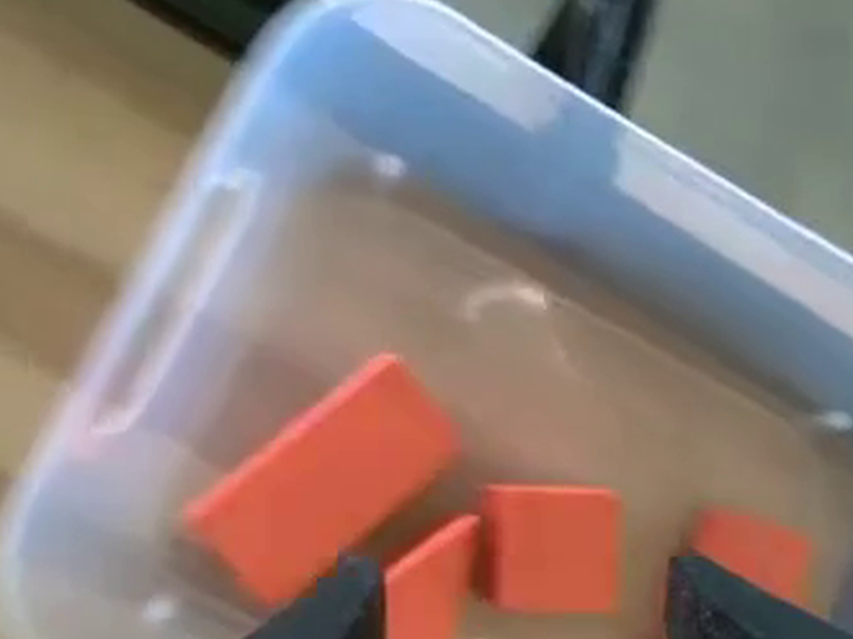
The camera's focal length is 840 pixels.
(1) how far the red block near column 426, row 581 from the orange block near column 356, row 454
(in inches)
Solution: Roughly 1.4 in.
